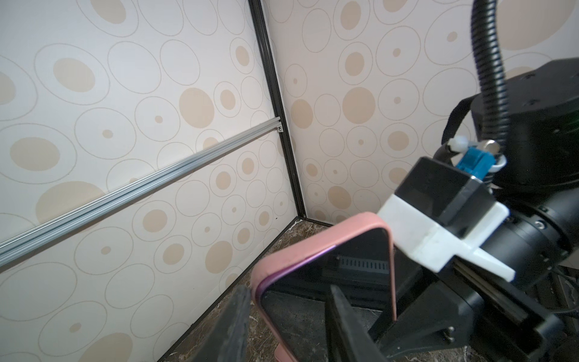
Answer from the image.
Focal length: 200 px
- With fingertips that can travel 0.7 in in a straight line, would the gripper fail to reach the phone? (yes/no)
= Yes.
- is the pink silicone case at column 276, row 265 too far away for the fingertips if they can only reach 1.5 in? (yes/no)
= No.
